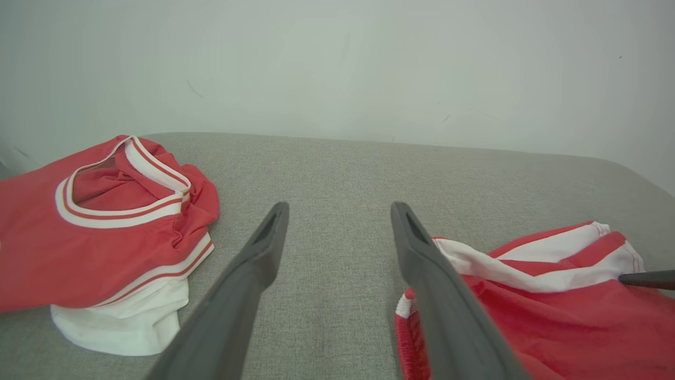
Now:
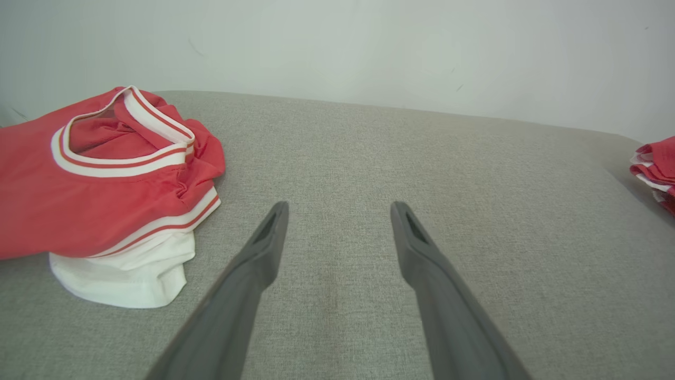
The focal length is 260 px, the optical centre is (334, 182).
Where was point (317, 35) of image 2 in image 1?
[308, 76]
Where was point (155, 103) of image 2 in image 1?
[153, 151]
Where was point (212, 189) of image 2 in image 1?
[206, 235]
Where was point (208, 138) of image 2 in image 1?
[203, 183]
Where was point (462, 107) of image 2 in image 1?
[449, 137]
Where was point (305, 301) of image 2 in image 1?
[293, 345]
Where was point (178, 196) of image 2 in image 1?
[173, 246]
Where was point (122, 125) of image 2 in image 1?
[122, 175]
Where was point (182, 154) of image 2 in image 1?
[178, 204]
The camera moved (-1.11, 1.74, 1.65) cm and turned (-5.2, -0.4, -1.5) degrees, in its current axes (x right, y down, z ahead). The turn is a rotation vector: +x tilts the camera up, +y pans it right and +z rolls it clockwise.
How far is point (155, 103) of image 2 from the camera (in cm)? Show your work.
In image 1: (153, 151)
Lens distortion: small
Without the rotation = (153, 151) rotated by (5.2, 0.4, 1.5) degrees = (154, 122)
Parallax in y = 122 - 103 = 19 px
Pixels from centre = 122 - 182 = -60 px
Depth = (focal length * move down - pixels from centre * move ahead) / parallax = (260 * 1.74 - (-60) * 1.65) / 19 = (452.4 - (-99)) / 19 = 551.4 / 19 = 29.0 cm
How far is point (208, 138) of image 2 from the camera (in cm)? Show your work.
In image 1: (203, 183)
Lens distortion: small
Without the rotation = (203, 183) rotated by (5.2, 0.4, 1.5) degrees = (205, 156)
Parallax in y = 156 - 138 = 18 px
Pixels from centre = 156 - 182 = -26 px
Depth = (focal length * move down - pixels from centre * move ahead) / parallax = (260 * 1.74 - (-26) * 1.65) / 18 = (452.4 - (-42.9)) / 18 = 495.3 / 18 = 27.5 cm
